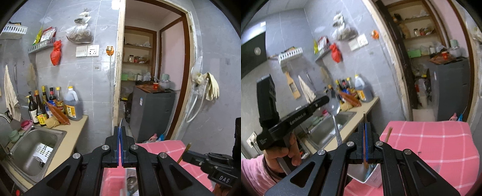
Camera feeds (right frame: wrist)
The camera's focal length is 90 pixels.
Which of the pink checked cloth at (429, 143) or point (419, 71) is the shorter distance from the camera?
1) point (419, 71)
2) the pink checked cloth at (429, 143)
2) the pink checked cloth at (429, 143)
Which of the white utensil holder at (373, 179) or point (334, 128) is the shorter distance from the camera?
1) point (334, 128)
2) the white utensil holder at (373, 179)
2) the white utensil holder at (373, 179)
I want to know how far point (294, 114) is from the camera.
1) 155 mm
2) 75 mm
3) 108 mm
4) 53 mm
3) 108 mm
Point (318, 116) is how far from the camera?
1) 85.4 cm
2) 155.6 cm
1) 85.4 cm
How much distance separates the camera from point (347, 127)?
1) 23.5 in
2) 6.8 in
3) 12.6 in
1) 23.5 in
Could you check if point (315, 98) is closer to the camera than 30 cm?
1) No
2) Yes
1) No
